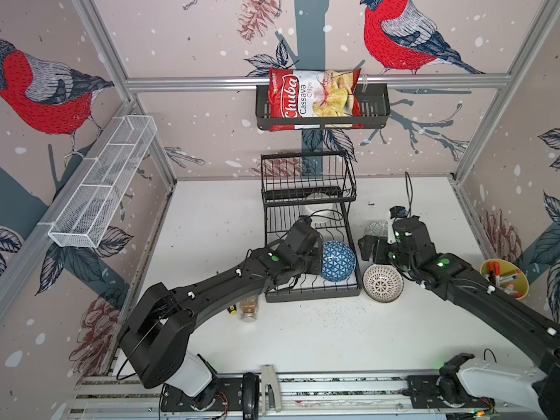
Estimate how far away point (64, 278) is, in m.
0.728
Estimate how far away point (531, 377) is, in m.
0.491
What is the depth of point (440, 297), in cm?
58.2
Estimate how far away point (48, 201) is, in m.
0.682
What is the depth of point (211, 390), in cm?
64.8
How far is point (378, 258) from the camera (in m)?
0.739
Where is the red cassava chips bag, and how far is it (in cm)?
(292, 93), 88.8 cm
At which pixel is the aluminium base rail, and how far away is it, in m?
(263, 407), 0.707 m
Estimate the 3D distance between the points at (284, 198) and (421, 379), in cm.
69.4
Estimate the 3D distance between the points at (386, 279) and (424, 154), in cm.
56.6
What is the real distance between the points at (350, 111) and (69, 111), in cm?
74.3
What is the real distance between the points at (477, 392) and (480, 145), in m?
0.852
